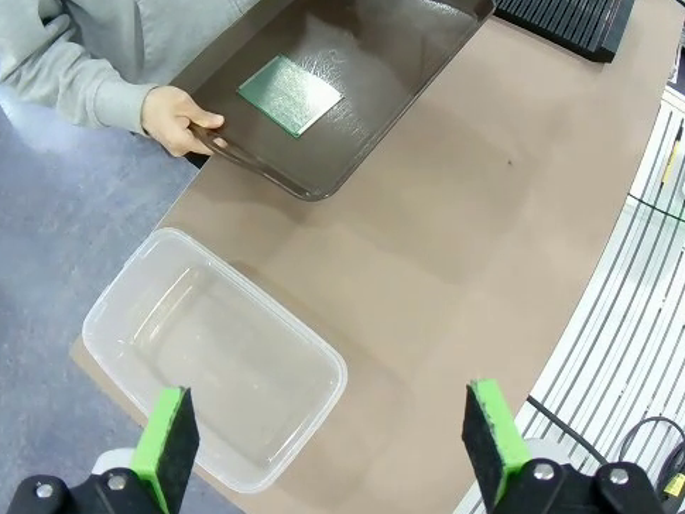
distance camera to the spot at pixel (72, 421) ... 153.7 cm
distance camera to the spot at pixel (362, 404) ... 65.7 cm
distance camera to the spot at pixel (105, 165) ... 183.2 cm
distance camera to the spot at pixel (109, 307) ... 64.3 cm
